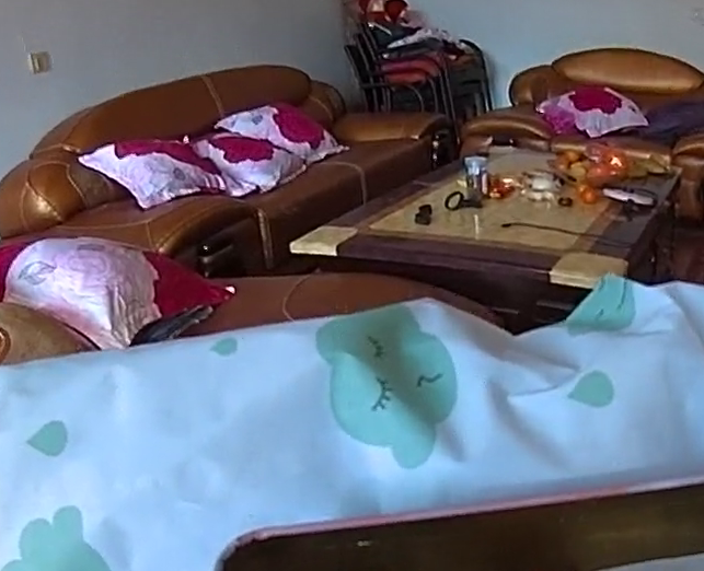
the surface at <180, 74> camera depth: 321 centimeters
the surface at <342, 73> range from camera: 438 centimeters
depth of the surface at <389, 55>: 396 centimeters
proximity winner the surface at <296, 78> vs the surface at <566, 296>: the surface at <566, 296>
